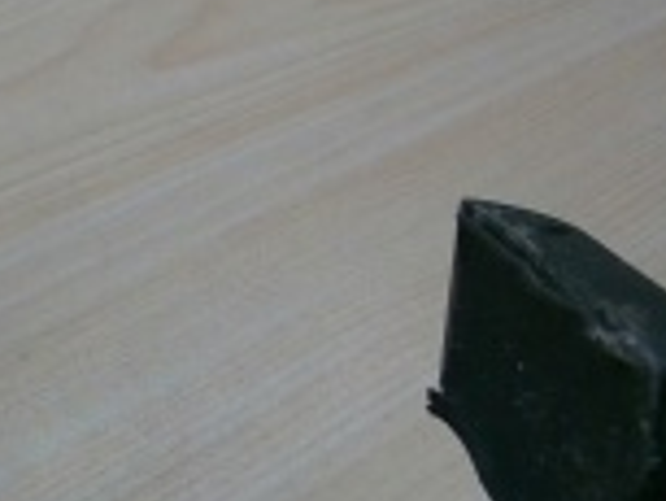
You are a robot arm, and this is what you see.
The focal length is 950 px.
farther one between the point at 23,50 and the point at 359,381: the point at 23,50
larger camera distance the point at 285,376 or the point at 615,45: the point at 615,45
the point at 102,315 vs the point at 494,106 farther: the point at 494,106
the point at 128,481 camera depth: 19.1 cm
